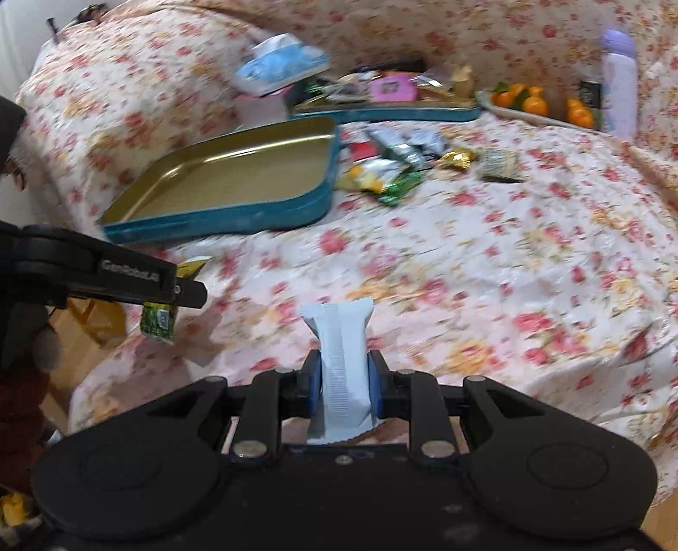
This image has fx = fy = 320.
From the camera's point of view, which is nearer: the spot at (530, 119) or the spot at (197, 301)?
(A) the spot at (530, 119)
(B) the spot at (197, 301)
B

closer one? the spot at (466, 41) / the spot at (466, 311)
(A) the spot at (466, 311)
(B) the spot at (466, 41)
A

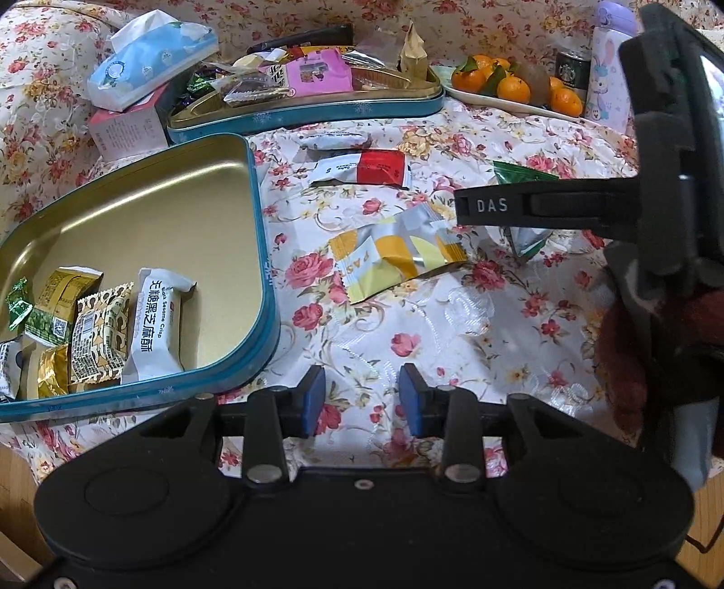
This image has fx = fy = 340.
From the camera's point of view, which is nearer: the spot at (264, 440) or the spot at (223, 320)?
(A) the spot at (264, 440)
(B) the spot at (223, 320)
A

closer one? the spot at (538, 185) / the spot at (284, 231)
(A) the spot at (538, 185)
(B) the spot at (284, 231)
A

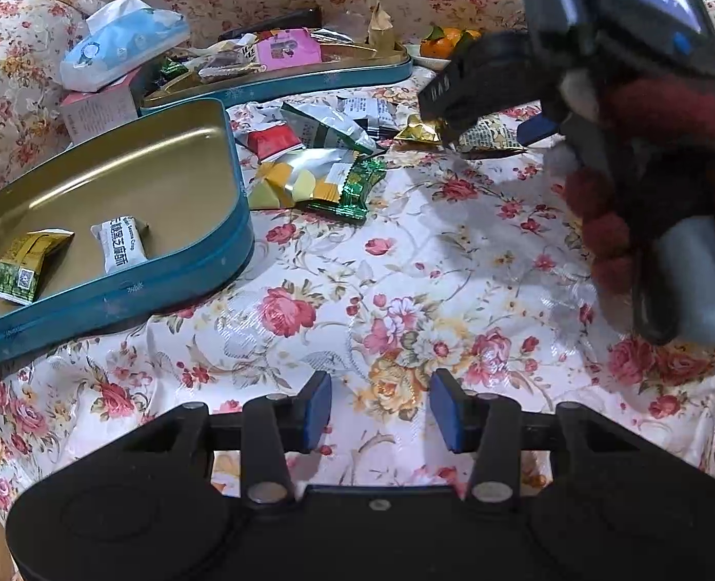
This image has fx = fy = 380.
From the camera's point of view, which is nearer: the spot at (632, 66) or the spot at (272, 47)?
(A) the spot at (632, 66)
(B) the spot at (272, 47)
A

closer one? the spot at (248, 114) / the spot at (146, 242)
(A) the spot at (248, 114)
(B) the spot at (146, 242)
B

